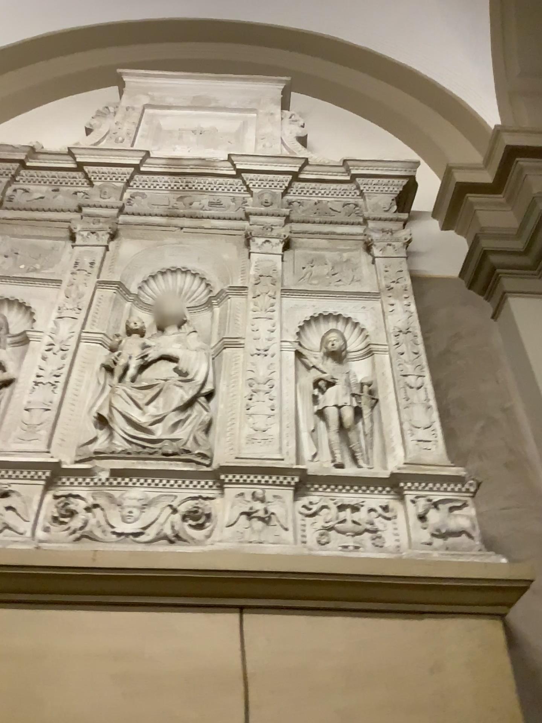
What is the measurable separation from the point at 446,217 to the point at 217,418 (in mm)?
1754

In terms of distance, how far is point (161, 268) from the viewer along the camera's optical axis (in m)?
2.71

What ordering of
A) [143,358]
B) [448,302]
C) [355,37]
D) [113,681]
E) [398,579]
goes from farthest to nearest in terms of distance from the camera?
[355,37], [448,302], [143,358], [398,579], [113,681]

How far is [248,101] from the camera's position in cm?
351

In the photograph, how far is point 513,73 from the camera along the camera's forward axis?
3.37 meters

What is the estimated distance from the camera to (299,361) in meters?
2.38

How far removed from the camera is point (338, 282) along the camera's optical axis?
267cm

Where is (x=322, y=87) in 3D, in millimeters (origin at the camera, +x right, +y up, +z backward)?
(327, 1790, -3963)

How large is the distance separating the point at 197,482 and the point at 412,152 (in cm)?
251

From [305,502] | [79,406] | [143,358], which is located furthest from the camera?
[143,358]

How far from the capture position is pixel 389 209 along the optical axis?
305 centimetres

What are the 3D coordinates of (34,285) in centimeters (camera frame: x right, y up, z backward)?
(-102, 32, -258)

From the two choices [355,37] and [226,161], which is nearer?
[226,161]

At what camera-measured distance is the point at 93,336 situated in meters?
2.39

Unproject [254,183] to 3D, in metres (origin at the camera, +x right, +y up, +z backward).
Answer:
(-0.09, 0.89, -3.05)

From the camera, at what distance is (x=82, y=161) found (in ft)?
9.90

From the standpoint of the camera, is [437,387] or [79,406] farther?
[437,387]

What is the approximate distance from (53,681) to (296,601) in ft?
2.14

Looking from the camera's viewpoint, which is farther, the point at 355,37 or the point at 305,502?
the point at 355,37

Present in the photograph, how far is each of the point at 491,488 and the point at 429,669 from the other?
81 centimetres

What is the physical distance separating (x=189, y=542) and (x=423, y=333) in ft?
4.83

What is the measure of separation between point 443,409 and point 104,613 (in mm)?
1485

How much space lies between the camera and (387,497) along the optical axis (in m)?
1.93
